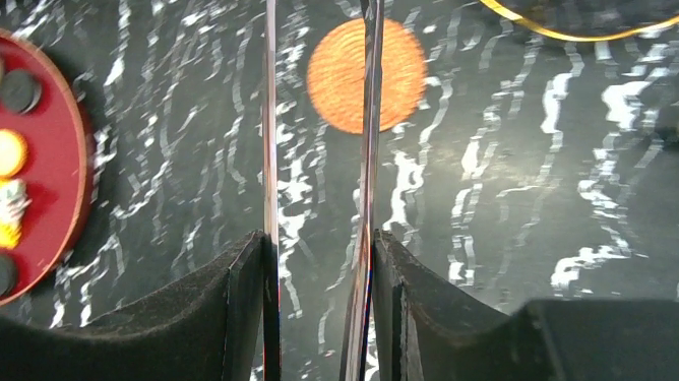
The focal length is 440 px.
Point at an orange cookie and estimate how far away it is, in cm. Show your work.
Location: (5, 146)
Edges: (4, 129), (4, 177)
Size in pixels = 177 - 129 = 48 px
True size: about 5.1 cm
Depth = focal length * true size / size in pixels = 440 * 5.1 / 48 = 46.8 cm
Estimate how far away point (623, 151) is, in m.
0.364
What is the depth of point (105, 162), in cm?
45.9
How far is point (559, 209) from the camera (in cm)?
37.3
